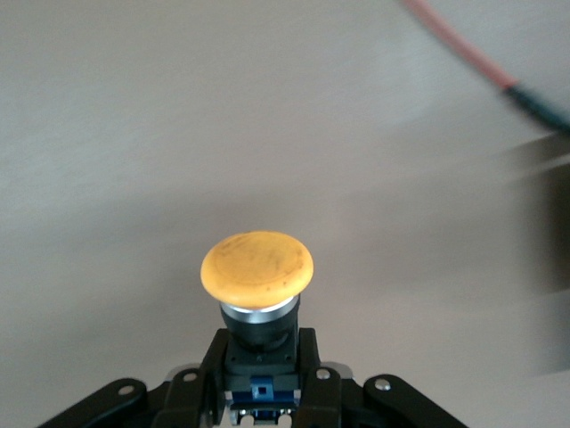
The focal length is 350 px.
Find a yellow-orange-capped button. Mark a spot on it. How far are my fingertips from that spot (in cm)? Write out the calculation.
Where the fingertips would meet: at (266, 348), depth ≈ 16.4 cm
Yellow-orange-capped button: at (256, 269), depth ≈ 12.1 cm
Ahead = object depth − fingertip depth = 12.1 − 16.4 = -4.3 cm
Right of the fingertips ≈ -0.1 cm
Down from the fingertips ≈ -4.4 cm
Straight-line distance = √(ahead² + right² + down²) = √((-4.3)² + (-0.1)² + (-4.4)²) = 6.2 cm
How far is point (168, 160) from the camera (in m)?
0.24
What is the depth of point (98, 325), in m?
0.27
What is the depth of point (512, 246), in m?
0.25
